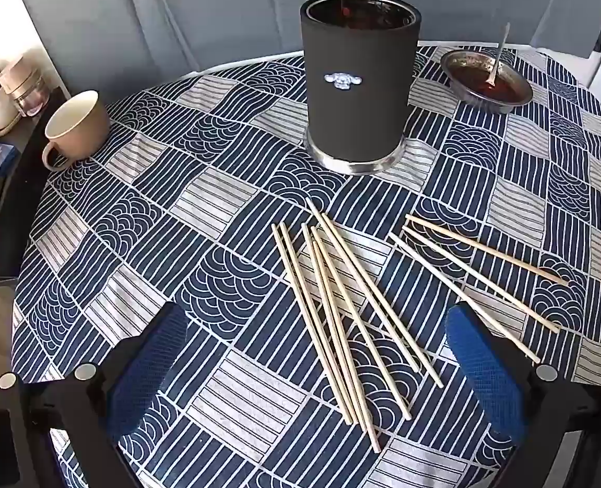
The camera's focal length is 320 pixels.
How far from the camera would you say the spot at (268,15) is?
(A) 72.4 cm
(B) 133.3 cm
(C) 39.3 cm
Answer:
C
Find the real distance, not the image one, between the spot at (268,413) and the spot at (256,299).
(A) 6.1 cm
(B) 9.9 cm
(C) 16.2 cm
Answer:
B
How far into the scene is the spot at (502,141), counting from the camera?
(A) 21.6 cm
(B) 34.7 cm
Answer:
B
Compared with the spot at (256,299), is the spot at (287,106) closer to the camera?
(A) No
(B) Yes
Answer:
A
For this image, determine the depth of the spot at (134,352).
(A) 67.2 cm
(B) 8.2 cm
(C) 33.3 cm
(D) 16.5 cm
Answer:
B
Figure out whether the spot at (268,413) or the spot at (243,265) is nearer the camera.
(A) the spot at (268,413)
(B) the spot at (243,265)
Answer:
A
